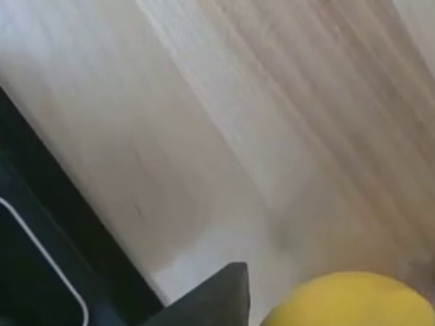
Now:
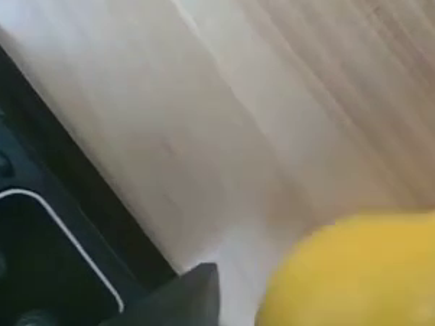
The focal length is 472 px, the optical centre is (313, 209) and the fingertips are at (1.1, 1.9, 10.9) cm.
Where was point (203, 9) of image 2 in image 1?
[172, 21]
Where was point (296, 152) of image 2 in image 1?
[269, 173]
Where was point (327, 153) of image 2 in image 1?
[297, 174]
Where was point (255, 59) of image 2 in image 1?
[226, 78]
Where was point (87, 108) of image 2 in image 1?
[57, 115]
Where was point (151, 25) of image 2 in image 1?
[120, 33]
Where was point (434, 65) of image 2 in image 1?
[397, 85]
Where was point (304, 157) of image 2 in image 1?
[276, 179]
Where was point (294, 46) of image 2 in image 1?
[266, 67]
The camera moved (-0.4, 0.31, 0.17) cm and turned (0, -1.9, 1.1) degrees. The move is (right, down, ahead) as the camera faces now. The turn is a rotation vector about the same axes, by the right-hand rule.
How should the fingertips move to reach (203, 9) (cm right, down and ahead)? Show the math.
In image 1: (172, 21)
Lens distortion: small
Corrected for the turn = (172, 21) rotated by (0, 1.9, -1.1) degrees = (185, 25)
Parallax in x = 185 - 203 = -18 px
Pixels from centre = 185 - 313 = -128 px
Depth = (focal length * move right - pixels from centre * move ahead) / parallax = (472 * (-0.4) - (-128) * 0.17) / (-18) = (-188.8 - (-21.76)) / (-18) = -167.04 / (-18) = 9.3 cm
Right of the camera = (x - centre x) * depth / focal length = (203 - 313) * 9.3 / 472 = -2.2 cm
Down from the camera = (y - centre y) * depth / focal length = (9 - 209) * 9.3 / 472 = -3.9 cm
From the fingertips = (right, down, depth) - fingertips = (-2.2, -3.9, 9.3) - (1.1, 1.9, 10.9) = (-3.3, -5.8, -1.6) cm
Between the fingers? no
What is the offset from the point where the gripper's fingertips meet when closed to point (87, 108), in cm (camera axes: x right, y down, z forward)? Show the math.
In image 1: (57, 115)
Lens distortion: small
Corrected for the turn = (57, 115) rotated by (0, 1.9, -1.1) degrees = (75, 121)
Parallax in y = 121 - 108 = 13 px
Pixels from centre = 121 - 209 = -88 px
Depth = (focal length * move down - pixels from centre * move ahead) / parallax = (472 * 0.31 - (-88) * 0.17) / 13 = (146.32 - (-14.96)) / 13 = 161.28 / 13 = 12.4 cm
Right of the camera = (x - centre x) * depth / focal length = (87 - 313) * 12.4 / 472 = -5.9 cm
Down from the camera = (y - centre y) * depth / focal length = (108 - 209) * 12.4 / 472 = -2.7 cm
From the fingertips = (right, down, depth) - fingertips = (-5.9, -2.7, 12.4) - (1.1, 1.9, 10.9) = (-7.0, -4.6, 1.5) cm
Between the fingers? no
